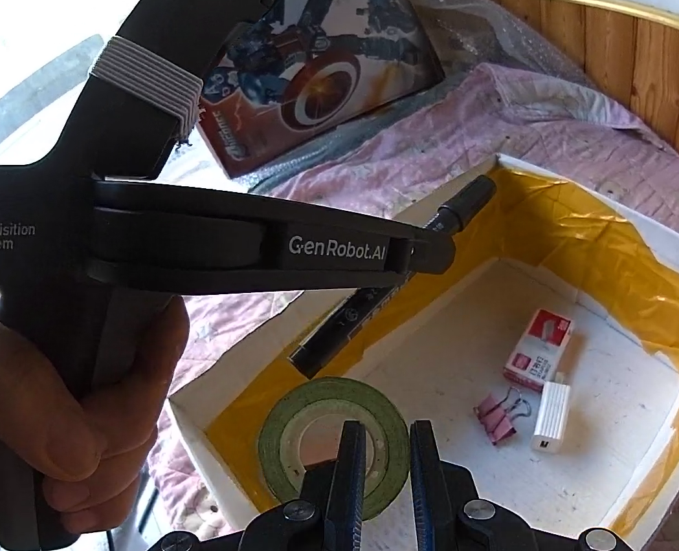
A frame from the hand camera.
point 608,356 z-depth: 271 millimetres
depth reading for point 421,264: 157 millimetres
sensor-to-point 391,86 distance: 668 millimetres
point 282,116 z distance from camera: 636 millimetres
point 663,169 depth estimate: 424 millimetres
